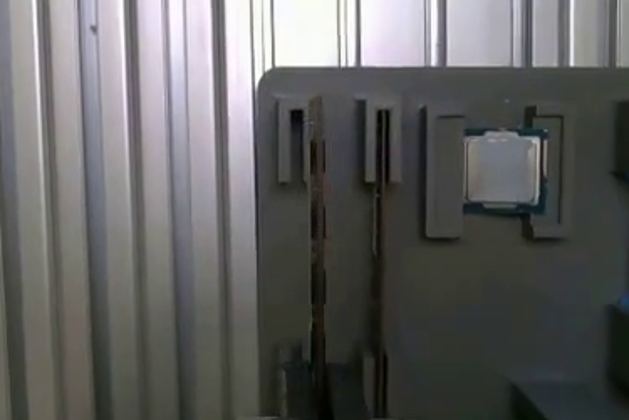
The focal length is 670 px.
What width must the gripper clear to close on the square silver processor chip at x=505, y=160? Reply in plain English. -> Edge to edge, the square silver processor chip at x=505, y=160 spans 1.3 inches.
